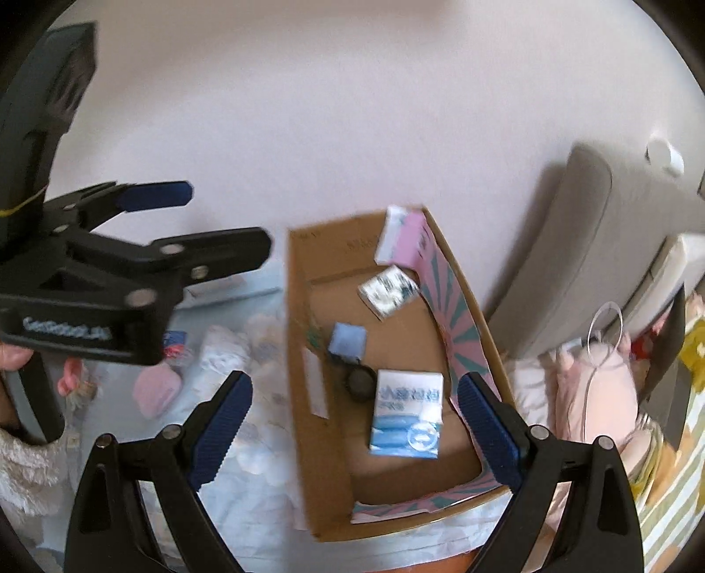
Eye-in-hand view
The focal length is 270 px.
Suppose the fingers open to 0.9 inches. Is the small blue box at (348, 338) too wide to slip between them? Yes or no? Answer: yes
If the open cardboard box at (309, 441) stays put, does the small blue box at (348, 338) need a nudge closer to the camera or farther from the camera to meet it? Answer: closer
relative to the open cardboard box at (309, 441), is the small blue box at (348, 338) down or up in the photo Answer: up
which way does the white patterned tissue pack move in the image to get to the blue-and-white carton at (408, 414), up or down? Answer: down
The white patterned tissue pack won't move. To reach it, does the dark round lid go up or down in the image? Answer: up
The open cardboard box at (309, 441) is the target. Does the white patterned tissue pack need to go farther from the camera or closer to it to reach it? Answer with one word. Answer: closer
